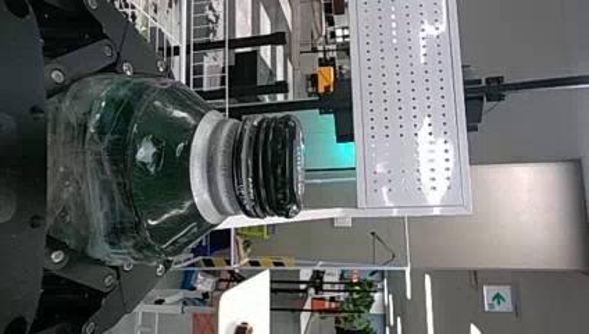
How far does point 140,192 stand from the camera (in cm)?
9.1

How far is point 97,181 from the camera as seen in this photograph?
9.2cm

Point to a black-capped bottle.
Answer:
(160, 149)

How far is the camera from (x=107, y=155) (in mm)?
90

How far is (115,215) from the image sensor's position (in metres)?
0.093

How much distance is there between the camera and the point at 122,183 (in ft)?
0.295

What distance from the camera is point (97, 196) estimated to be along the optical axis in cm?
9.2

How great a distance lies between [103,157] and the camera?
9.1cm
